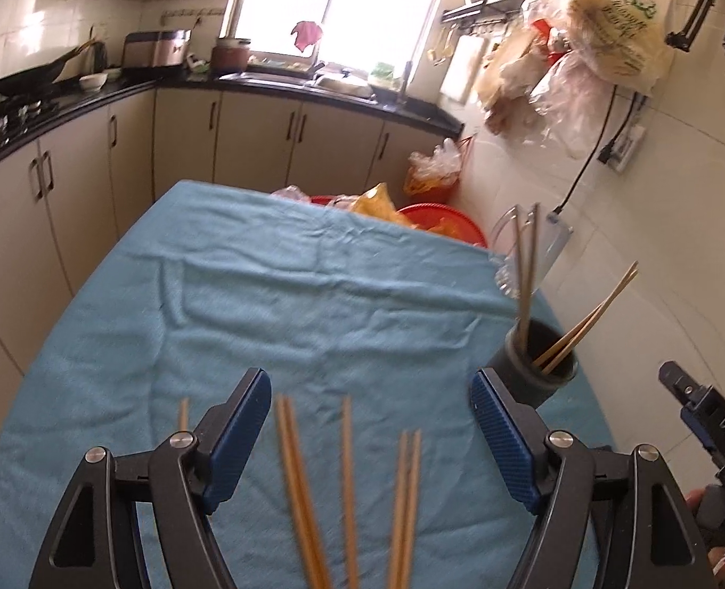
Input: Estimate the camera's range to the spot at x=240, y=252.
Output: Approx. 0.408 meters
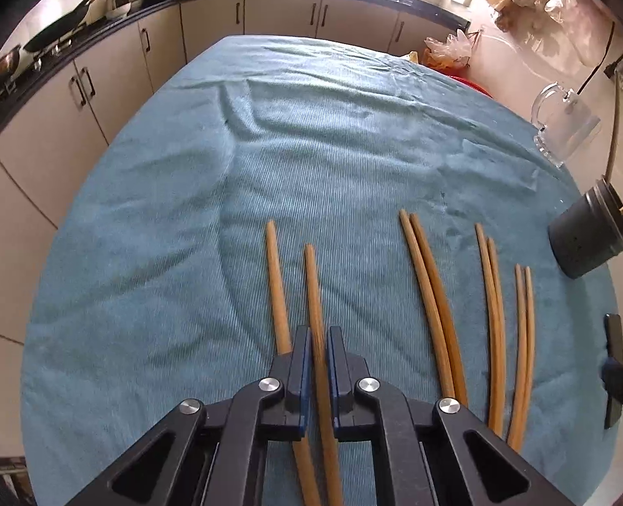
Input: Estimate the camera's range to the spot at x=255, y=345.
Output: Approx. 0.120 meters
